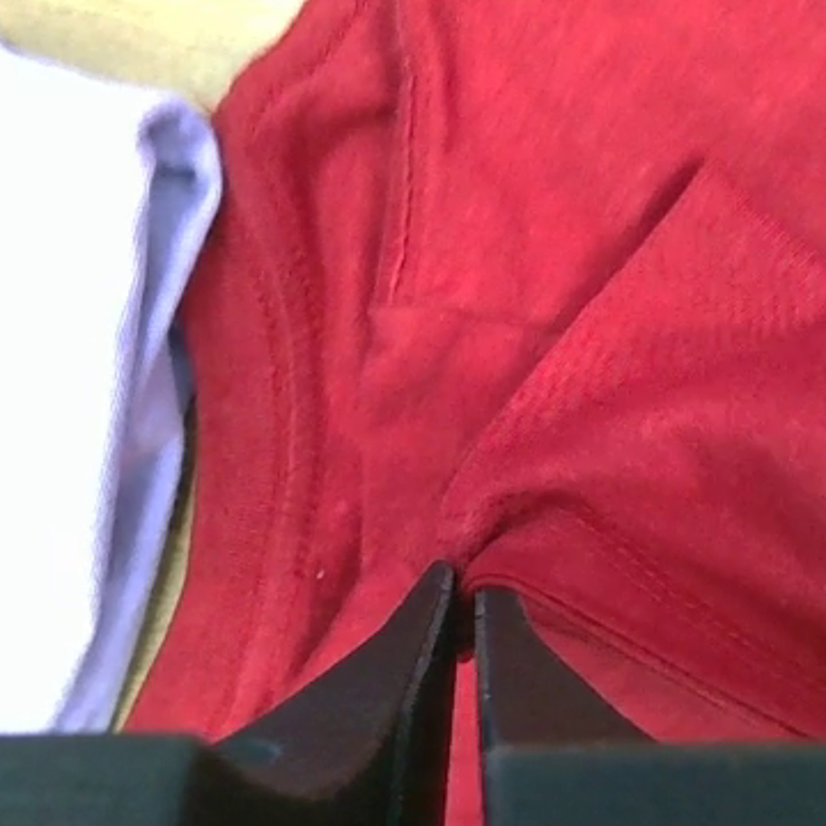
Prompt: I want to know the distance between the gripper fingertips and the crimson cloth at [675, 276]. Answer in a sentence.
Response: That's about 6.4 cm.

